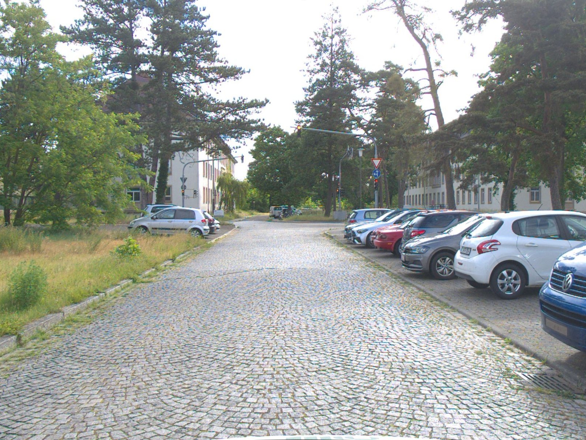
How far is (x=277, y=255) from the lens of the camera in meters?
18.7

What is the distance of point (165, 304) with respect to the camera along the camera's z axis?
380 inches

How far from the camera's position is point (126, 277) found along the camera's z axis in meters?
12.7

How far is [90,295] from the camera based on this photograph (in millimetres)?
10135

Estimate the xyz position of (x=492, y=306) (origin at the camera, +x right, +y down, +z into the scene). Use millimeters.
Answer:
(3302, 1365, 9747)

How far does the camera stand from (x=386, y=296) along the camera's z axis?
1046 cm

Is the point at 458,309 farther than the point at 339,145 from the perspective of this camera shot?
No

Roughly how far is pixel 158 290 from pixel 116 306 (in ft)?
5.20

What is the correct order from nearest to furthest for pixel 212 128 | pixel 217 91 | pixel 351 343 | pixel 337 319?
pixel 351 343
pixel 337 319
pixel 212 128
pixel 217 91

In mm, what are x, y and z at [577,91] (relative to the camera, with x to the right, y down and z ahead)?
(12683, -5473, 26140)

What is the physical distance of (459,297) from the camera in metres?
10.7

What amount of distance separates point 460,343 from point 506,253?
4042 millimetres

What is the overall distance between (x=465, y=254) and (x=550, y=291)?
5120 mm

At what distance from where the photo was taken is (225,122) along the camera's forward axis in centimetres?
4728

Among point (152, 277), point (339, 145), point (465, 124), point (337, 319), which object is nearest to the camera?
point (337, 319)

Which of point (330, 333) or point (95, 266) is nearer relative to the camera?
point (330, 333)

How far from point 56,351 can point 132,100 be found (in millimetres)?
38828

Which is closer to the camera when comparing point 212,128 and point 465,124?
point 465,124

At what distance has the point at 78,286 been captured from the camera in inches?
420

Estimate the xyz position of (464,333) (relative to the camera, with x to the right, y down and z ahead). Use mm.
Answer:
(2221, 1396, 7647)

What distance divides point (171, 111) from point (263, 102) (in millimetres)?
7873

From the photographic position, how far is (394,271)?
14.8 meters

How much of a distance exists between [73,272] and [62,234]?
14.1 meters
